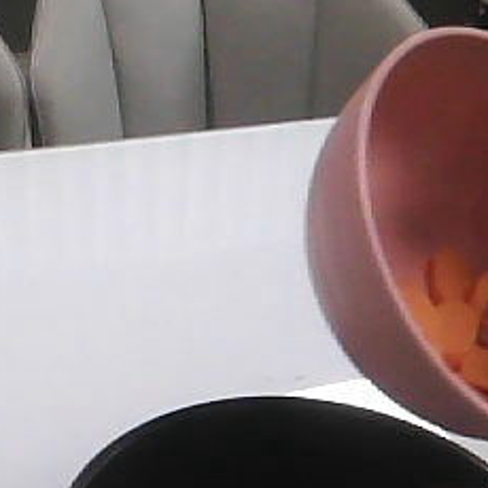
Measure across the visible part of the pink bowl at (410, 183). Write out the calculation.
Physical span: about 12.9 cm
Edge pixels: (485, 32), (485, 438)
Span in pixels = 438 - 32 = 406 px
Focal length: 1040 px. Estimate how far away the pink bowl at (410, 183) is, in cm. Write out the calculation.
Depth = focal length * physical span / span in pixels = 1040 * 12.9 / 406 = 33.0 cm
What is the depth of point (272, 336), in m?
0.637
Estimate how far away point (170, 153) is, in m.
0.889
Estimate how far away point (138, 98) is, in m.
1.186
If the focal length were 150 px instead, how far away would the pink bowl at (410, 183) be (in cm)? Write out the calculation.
Depth = focal length * physical span / span in pixels = 150 * 12.9 / 406 = 4.8 cm
